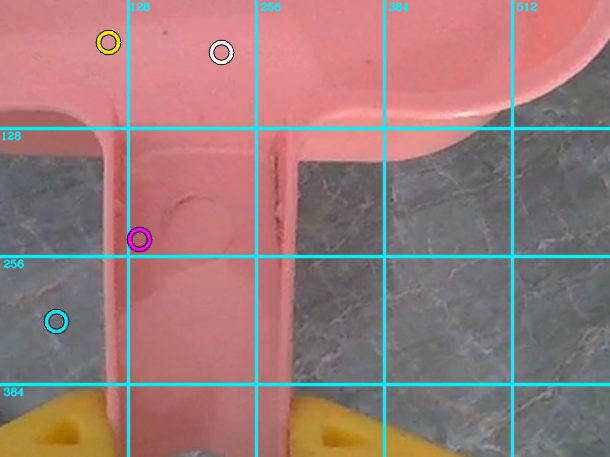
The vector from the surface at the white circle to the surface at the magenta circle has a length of 2.1 inches.
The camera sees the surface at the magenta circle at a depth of 3.7 inches.
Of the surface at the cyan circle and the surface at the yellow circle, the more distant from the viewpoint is the surface at the cyan circle.
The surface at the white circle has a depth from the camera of 5.3 inches.
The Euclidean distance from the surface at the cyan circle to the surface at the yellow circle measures 8.5 inches.
